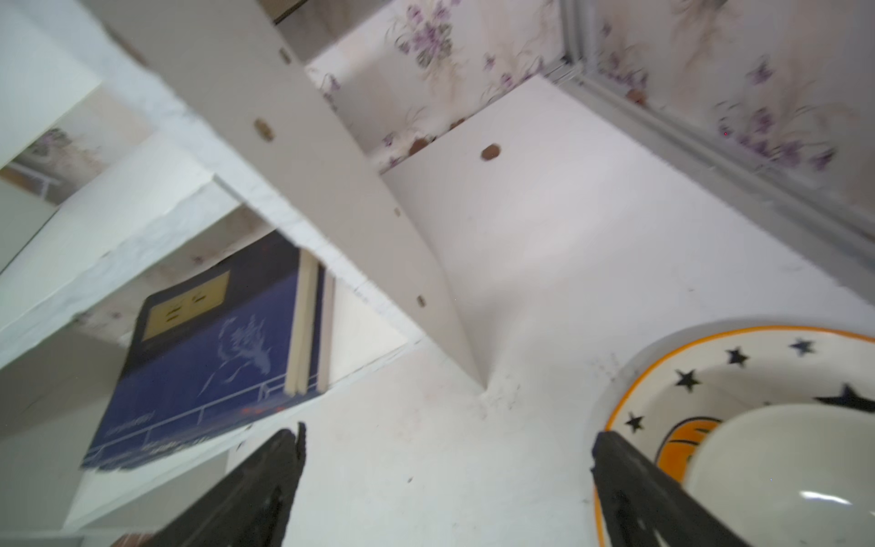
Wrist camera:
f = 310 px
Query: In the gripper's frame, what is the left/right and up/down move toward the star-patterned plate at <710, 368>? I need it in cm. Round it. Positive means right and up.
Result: 18, -6
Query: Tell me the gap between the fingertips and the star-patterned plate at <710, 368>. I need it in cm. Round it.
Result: 21
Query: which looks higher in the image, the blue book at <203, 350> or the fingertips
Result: the blue book at <203, 350>
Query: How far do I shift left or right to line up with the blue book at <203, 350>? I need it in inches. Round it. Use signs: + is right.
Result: -7
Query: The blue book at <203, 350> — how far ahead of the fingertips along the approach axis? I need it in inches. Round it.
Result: 4
